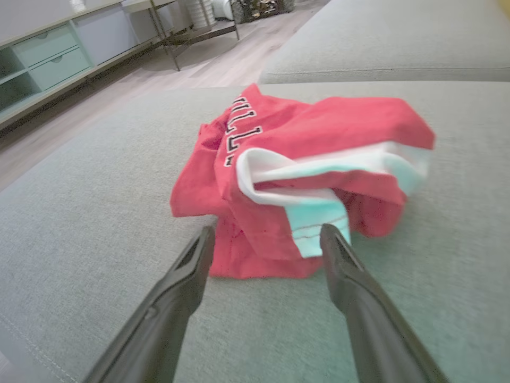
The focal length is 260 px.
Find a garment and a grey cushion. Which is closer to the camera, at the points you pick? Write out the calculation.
Garment: pixel (299, 165), depth ≈ 12.7 cm
Grey cushion: pixel (370, 40), depth ≈ 54.1 cm
Compare the depths: 12.7 < 54.1
Closer to the camera: garment
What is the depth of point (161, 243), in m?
0.231
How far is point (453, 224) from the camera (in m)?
0.176
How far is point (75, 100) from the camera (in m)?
2.043
